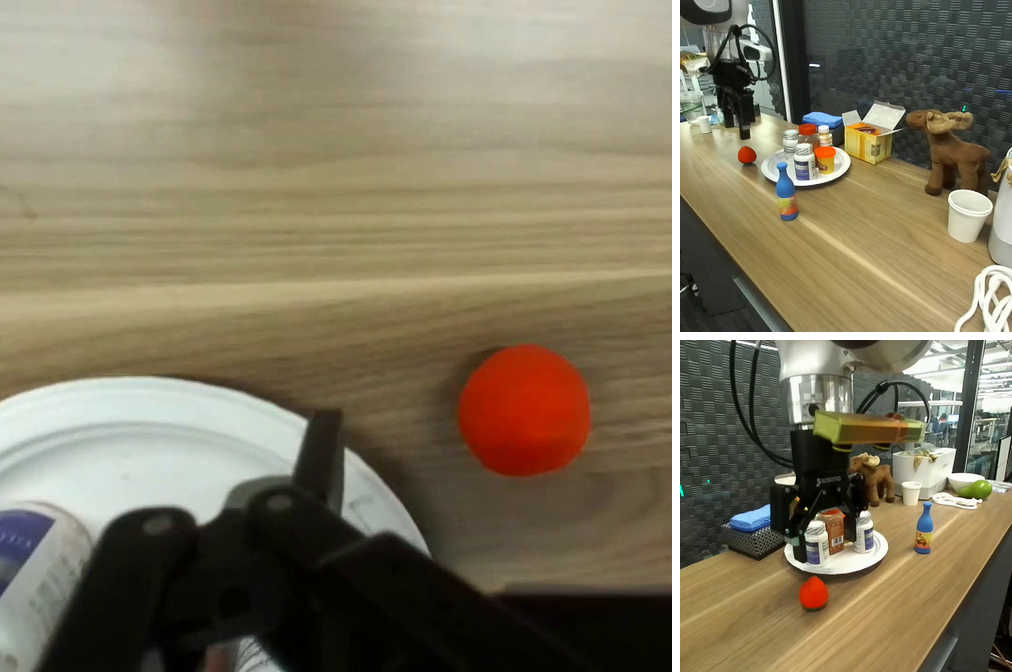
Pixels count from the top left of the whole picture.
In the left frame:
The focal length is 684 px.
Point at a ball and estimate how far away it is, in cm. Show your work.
Location: (525, 412)
Opposite edges: (457, 417), (589, 404)
Span in the image = sqrt((589 - 457)**2 + (417 - 404)**2) = 133 px
Physical span ~ 4.4 cm
Depth = focal length * physical span / span in the image = 684 * 4.4 / 133 = 22.6 cm
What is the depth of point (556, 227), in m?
0.246
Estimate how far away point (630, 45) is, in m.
0.234
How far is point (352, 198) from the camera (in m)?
0.239
